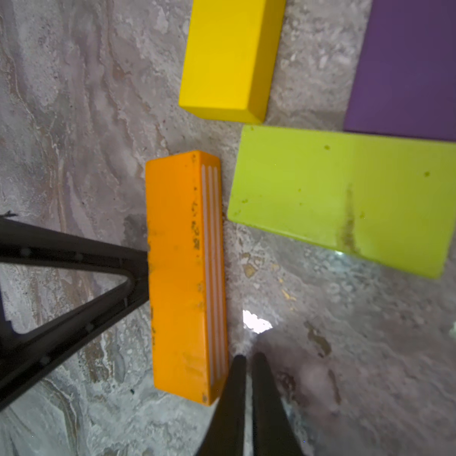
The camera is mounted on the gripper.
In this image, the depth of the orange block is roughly 4 inches.
